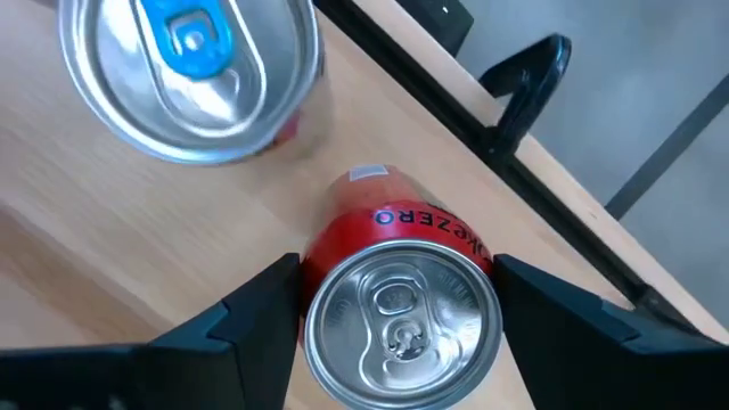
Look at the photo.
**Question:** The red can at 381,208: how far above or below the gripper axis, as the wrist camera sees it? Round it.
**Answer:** To bring the jaws onto the red can at 381,208 vertically in the wrist view, the gripper should travel 2cm up.

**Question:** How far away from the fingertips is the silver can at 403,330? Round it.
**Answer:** The silver can at 403,330 is located 2cm from the end effector's fingertips.

